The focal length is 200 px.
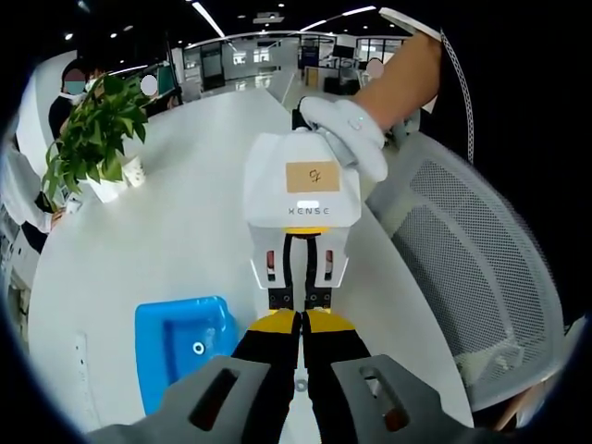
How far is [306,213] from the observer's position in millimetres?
94

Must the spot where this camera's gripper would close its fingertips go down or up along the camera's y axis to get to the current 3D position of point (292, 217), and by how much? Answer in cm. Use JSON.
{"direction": "up", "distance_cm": 6.1}

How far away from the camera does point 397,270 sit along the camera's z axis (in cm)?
25.1

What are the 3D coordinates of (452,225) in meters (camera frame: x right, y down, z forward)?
(0.223, 0.003, 0.222)

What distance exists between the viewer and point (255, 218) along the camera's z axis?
104mm

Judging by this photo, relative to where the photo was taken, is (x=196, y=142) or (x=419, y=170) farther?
(x=196, y=142)

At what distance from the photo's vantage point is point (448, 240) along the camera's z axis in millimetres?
228

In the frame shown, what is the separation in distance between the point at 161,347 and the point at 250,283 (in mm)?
154

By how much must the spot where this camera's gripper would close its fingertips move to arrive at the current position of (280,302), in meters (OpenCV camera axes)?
(-0.021, 0.013, 0.049)

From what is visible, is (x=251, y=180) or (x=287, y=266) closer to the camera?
(x=251, y=180)

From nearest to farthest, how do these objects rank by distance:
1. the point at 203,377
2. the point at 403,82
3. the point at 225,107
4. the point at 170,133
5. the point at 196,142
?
the point at 203,377 → the point at 403,82 → the point at 196,142 → the point at 170,133 → the point at 225,107

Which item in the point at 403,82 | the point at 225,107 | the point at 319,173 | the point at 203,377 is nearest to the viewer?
the point at 203,377

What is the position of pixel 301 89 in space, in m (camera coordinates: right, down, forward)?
(0.017, -3.360, 4.083)

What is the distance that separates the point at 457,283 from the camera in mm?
203

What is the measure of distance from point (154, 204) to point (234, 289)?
28.7 centimetres

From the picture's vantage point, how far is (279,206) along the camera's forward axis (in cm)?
9.6

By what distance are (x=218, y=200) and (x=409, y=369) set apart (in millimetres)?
405

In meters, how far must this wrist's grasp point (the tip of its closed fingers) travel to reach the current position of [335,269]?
0.060

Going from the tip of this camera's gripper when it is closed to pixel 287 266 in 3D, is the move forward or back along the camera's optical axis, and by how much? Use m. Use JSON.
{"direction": "forward", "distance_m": 0.052}

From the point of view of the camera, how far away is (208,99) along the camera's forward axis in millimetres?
1104

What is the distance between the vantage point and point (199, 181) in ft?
1.274

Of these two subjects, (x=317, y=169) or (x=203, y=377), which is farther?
(x=317, y=169)

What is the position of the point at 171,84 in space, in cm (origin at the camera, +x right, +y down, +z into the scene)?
(-100.4, -108.0, 98.1)

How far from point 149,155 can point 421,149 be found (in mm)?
788

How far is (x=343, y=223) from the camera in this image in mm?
100

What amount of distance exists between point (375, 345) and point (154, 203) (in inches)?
18.85

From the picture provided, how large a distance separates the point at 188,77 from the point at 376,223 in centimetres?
592.4
